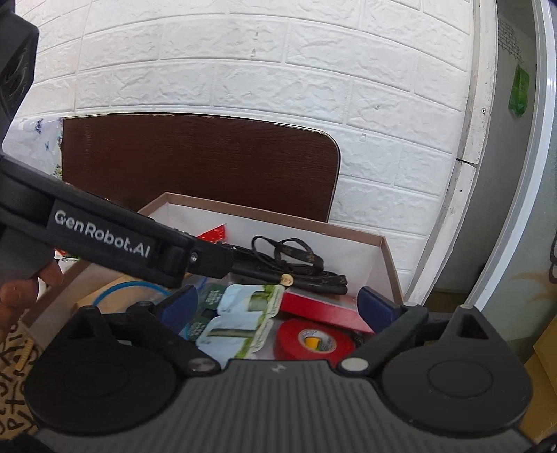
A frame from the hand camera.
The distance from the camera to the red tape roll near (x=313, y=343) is 0.207 metres.
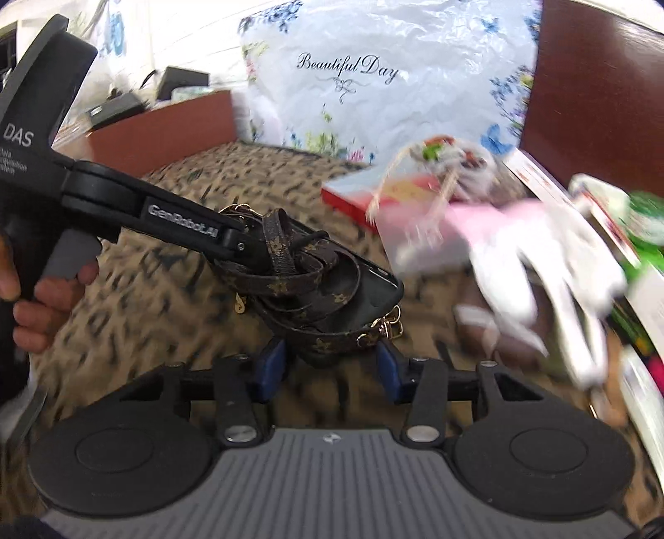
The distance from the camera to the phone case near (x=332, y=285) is 0.160 metres.
